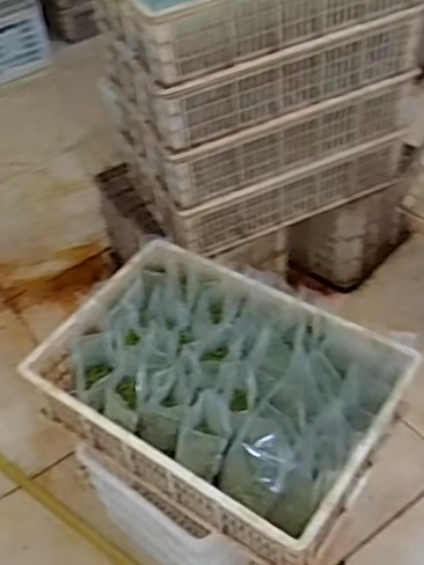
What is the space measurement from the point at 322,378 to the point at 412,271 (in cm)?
87.3

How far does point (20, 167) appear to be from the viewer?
251.8cm

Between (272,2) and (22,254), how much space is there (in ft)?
3.91

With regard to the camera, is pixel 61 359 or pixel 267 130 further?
pixel 267 130

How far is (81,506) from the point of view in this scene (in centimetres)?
161.8

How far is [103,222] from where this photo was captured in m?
2.03

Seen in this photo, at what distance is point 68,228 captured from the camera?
6.983 feet

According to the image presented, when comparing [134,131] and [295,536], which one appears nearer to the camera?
[295,536]

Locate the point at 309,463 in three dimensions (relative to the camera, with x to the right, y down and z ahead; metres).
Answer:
(0.154, 0.287, 1.068)

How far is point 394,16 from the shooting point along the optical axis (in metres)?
1.40

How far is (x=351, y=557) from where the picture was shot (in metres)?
1.43

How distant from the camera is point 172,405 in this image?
1.21 metres

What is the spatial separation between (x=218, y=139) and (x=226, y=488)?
28.59 inches

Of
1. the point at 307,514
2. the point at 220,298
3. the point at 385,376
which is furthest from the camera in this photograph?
the point at 220,298

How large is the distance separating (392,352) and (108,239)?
105.3 cm

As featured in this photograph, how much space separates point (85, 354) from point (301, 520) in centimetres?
51.4

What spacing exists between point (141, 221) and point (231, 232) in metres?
0.26

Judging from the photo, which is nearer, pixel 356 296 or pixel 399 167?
pixel 399 167

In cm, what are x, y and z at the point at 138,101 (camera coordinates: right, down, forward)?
(-16.6, -40.9, 150.9)

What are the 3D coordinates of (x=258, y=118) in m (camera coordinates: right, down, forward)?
(0.101, -0.354, 1.454)

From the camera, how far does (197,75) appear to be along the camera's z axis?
1316mm

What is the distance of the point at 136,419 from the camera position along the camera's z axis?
45.89 inches

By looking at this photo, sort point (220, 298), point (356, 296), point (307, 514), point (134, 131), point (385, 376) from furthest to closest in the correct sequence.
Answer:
point (356, 296) → point (134, 131) → point (220, 298) → point (385, 376) → point (307, 514)
